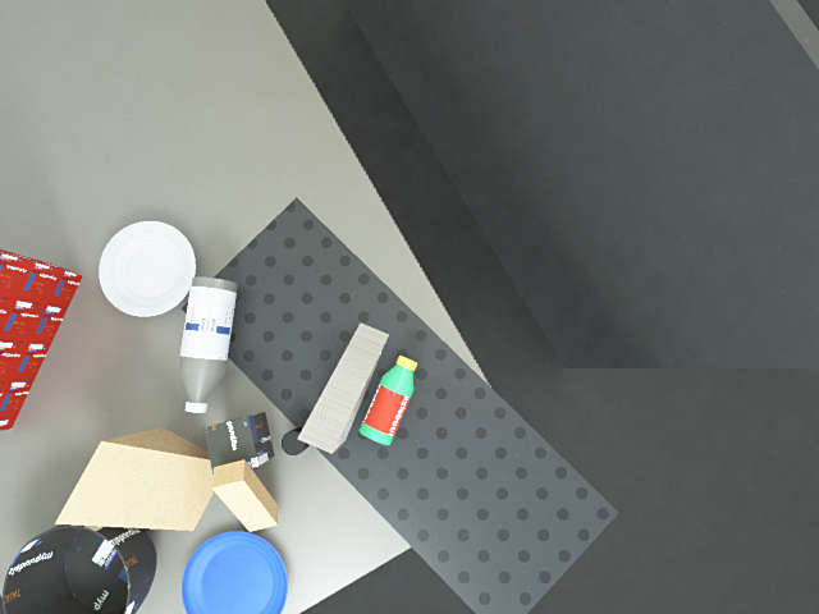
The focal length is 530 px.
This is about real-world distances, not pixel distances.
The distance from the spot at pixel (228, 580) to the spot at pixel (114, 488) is 228 millimeters.
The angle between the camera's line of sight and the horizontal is 83°.
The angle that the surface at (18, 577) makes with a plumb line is 1°.
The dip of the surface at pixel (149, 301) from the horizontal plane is 23°.
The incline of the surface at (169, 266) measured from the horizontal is 0°.
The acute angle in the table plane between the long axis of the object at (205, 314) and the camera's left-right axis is 84°.
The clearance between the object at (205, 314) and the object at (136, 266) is 12 millimeters.
